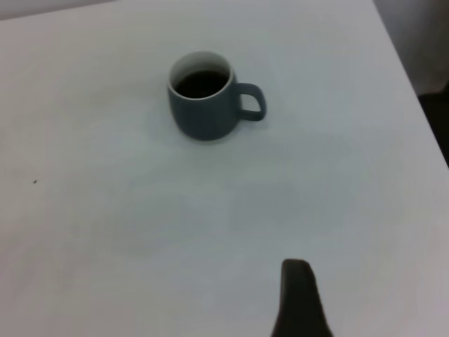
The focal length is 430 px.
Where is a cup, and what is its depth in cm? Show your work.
Position in the image: (203, 109)
Edges: (194, 52), (230, 132)
Apparent size = sqrt((230 - 194)^2 + (132 - 52)^2) = 88 px
Real size: about 11.3 cm
Depth = focal length * real size / apparent size = 430 * 11.3 / 88 = 55.2 cm
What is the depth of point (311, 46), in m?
0.643
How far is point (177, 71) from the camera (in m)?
0.552
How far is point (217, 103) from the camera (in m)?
0.511
